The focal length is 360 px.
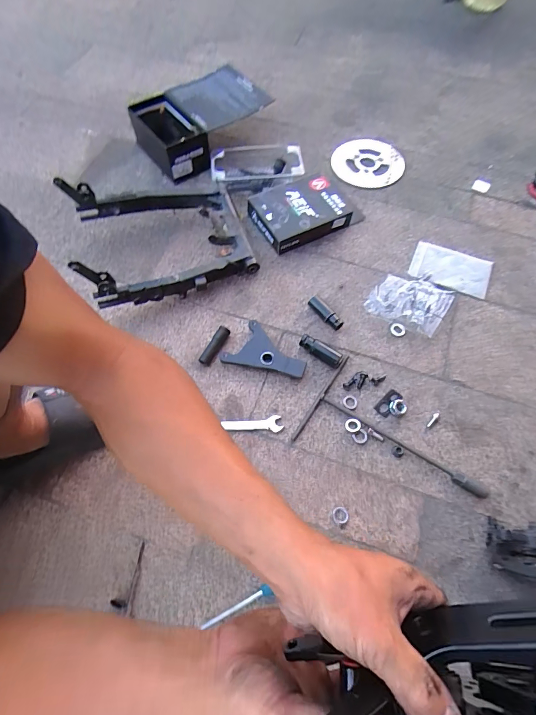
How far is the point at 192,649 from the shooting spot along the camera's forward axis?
270 millimetres

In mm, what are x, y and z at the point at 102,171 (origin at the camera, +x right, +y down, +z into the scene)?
(-388, -434, 827)

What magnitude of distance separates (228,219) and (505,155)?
0.708m

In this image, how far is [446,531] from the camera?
1.700ft

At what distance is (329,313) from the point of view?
2.151ft

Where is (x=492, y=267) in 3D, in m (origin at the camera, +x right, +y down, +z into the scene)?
(0.455, -0.184, 0.738)

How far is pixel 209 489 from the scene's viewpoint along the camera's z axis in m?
0.249

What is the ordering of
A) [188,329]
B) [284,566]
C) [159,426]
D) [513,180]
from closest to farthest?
[284,566]
[159,426]
[188,329]
[513,180]

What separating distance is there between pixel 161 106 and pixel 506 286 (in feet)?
2.722

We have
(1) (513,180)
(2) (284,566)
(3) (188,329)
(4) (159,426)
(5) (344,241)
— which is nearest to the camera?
(2) (284,566)

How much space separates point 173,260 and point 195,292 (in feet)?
0.357

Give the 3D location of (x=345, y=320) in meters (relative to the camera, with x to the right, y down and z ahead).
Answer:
(0.145, -0.070, 0.676)

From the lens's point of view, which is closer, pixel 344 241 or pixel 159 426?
pixel 159 426

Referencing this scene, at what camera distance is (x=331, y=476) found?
0.559m

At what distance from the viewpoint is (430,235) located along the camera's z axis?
0.773 metres

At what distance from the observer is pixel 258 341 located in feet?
2.096

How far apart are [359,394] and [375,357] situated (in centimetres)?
8.2

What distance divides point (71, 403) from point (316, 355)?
40.0 centimetres

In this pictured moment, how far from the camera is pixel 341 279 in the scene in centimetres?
71.7

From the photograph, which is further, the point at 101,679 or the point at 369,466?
the point at 369,466

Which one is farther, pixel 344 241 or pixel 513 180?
pixel 513 180

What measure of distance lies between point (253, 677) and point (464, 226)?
34.07 inches

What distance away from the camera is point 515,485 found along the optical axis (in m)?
0.556
